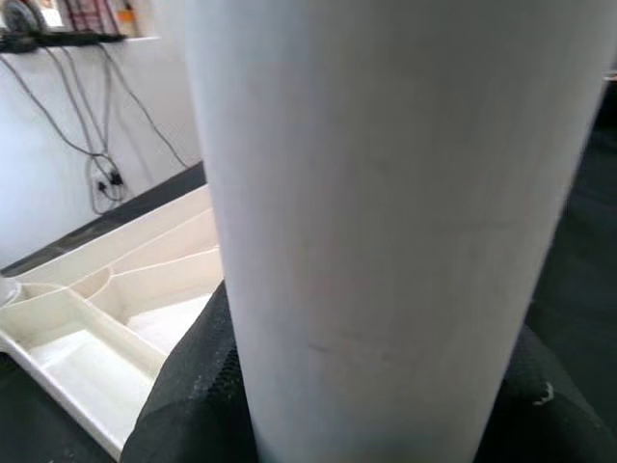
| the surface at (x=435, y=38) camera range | 39 millimeters |
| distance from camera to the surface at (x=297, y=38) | 41 millimeters |
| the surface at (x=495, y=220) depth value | 48 millimeters |
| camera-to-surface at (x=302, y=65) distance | 43 millimeters |
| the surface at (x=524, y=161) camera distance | 46 millimeters |
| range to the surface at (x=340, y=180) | 47 millimeters |
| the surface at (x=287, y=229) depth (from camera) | 51 millimeters |
